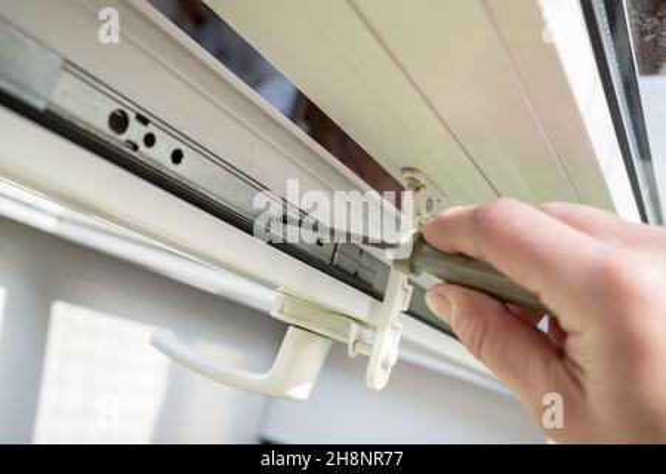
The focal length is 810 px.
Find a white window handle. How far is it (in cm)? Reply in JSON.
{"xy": [270, 382], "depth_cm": 47.1}
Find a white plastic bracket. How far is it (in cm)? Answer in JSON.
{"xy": [398, 283], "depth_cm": 40.9}
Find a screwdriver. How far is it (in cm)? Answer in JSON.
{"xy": [465, 273], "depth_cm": 30.7}
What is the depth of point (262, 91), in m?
0.352
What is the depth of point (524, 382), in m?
0.304
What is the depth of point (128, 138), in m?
0.303
